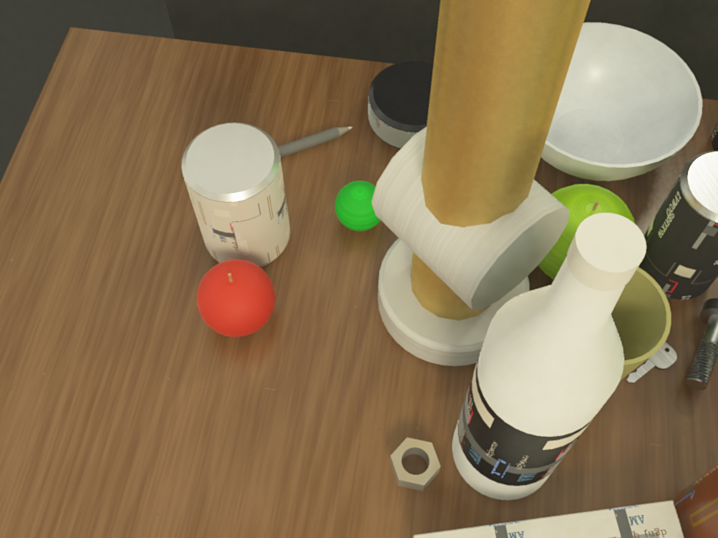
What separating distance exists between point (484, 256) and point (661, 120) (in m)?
0.330

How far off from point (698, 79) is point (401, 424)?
2.428 ft

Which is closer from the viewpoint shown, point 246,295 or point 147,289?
point 246,295

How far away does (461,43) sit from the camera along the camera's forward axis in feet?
1.270

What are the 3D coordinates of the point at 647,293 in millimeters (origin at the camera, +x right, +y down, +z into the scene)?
(202, 17, 567)

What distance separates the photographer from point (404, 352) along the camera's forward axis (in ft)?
2.134

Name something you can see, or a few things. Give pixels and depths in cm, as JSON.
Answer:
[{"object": "bowl", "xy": [621, 106], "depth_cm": 76.4}, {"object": "bottle", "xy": [547, 365], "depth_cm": 41.2}]

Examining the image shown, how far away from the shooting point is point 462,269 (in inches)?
20.35

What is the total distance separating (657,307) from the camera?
0.559 metres

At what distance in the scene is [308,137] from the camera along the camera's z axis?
744mm

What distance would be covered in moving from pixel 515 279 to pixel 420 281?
76 millimetres

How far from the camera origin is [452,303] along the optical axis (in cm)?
60.3

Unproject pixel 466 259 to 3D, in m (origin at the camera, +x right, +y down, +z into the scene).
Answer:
(0.068, -0.006, 0.512)

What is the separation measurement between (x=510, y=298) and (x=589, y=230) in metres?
0.286

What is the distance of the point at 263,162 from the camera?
0.607m

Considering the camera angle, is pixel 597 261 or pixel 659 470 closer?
pixel 597 261

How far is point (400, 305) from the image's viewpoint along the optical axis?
2.072 ft

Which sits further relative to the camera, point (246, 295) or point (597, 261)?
point (246, 295)
